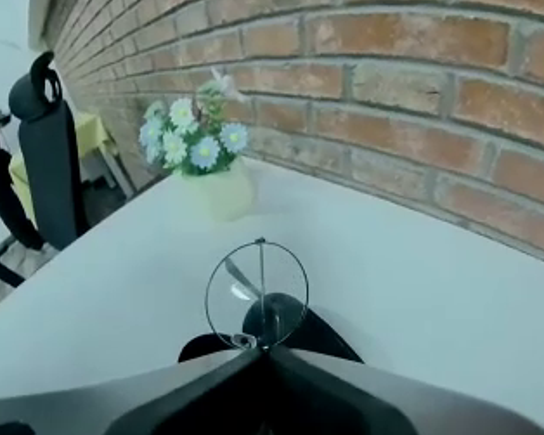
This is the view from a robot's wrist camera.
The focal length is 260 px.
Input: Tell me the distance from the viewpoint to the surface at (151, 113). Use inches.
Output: approx. 14.4in
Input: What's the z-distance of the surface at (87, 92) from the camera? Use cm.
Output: approx. 129.4cm
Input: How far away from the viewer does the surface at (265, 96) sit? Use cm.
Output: approx. 41.6cm
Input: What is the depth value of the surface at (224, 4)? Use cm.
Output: approx. 34.8cm
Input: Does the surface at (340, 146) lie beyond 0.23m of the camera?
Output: yes
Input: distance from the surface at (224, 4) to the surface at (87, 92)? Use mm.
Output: approx. 1457mm
